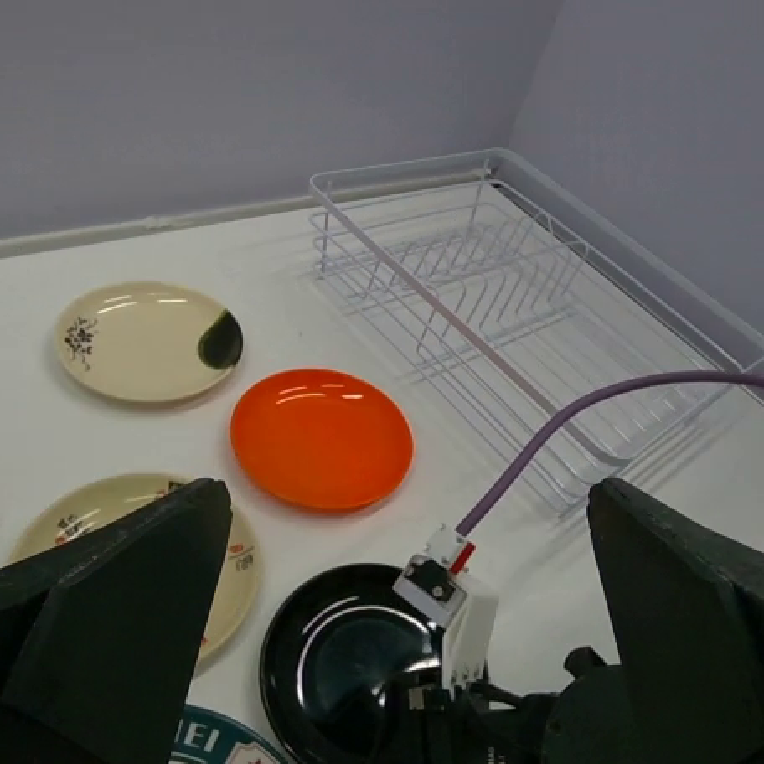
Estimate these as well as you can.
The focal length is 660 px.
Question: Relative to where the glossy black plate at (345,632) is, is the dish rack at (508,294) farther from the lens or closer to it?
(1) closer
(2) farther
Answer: 2

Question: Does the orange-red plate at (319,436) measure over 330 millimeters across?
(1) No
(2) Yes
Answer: 1

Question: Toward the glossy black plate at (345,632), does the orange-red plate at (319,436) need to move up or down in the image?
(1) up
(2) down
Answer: 2

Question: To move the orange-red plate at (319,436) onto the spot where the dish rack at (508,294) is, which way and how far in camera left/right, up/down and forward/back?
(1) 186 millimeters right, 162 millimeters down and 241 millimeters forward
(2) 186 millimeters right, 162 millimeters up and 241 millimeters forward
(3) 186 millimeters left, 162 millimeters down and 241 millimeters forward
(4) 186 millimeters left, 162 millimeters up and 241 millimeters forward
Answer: 2

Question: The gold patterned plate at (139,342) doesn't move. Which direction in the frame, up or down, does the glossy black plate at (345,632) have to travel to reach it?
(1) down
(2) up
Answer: 2

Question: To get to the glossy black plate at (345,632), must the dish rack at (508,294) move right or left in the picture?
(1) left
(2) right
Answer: 1

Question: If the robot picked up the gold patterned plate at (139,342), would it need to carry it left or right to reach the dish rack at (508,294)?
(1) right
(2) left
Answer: 1

